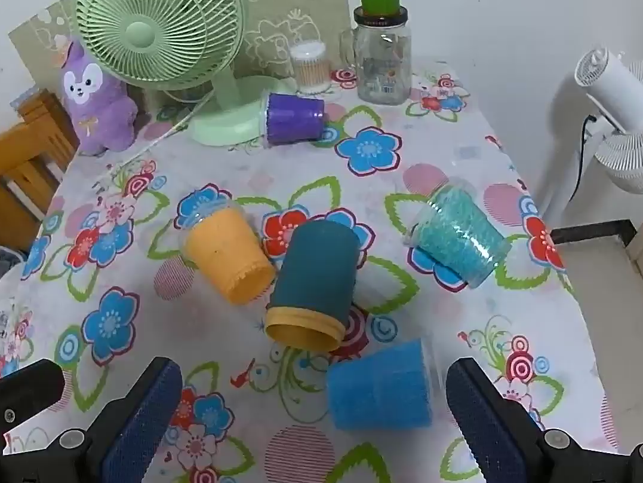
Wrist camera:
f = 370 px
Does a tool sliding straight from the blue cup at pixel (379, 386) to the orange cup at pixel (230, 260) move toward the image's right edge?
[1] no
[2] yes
1
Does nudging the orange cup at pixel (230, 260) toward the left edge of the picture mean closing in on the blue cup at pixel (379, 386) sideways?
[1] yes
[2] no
2
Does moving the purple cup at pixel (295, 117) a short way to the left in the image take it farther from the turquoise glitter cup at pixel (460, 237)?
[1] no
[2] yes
2
